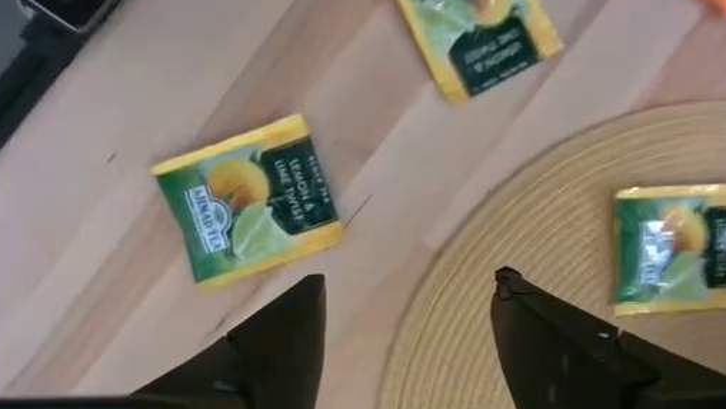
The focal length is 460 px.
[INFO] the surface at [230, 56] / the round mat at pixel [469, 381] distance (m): 0.201
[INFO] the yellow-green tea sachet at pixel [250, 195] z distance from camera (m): 0.225
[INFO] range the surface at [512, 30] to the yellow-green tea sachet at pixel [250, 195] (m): 0.153
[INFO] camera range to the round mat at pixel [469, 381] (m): 0.233
